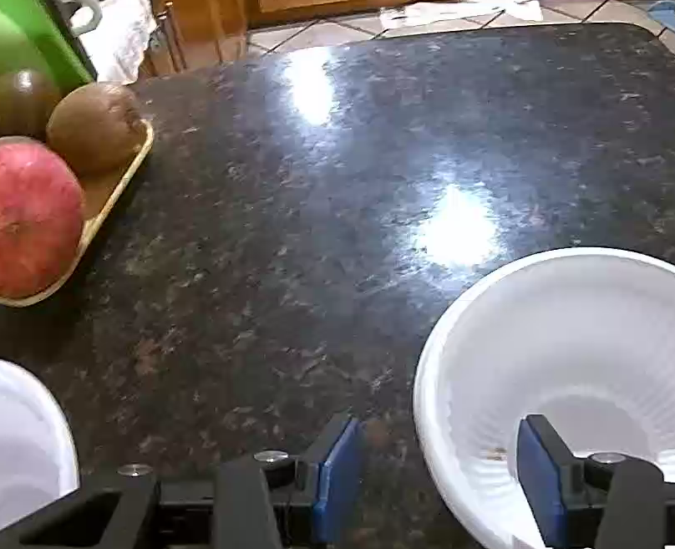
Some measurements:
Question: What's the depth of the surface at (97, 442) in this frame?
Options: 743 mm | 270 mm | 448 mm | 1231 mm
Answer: 270 mm

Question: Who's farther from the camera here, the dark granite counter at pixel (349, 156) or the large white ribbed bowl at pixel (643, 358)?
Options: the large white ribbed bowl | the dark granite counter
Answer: the dark granite counter

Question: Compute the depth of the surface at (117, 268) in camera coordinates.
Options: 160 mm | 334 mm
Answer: 334 mm

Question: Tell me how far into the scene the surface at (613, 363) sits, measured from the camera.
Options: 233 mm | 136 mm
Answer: 233 mm

